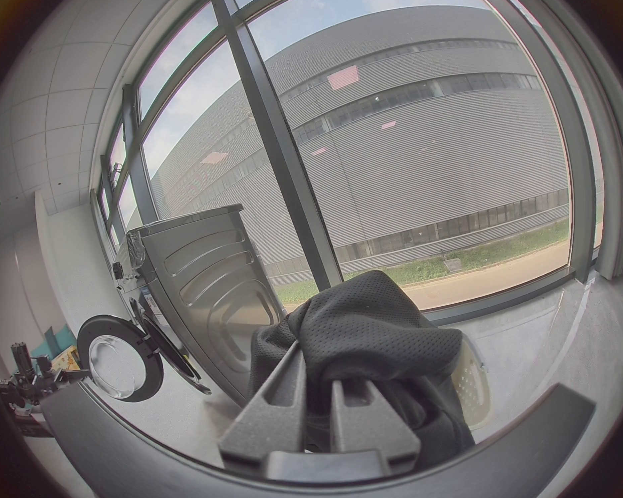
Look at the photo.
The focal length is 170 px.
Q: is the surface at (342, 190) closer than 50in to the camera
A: Yes
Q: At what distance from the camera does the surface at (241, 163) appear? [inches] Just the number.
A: 33.3
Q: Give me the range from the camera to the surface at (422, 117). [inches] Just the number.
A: 19.5
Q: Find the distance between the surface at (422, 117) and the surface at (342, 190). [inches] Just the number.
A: 17.9
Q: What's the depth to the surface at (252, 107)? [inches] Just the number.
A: 22.4
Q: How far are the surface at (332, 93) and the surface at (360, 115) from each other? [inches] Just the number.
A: 6.4
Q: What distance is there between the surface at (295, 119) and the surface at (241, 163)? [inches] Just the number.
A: 14.7
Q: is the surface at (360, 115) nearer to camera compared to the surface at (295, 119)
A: Yes
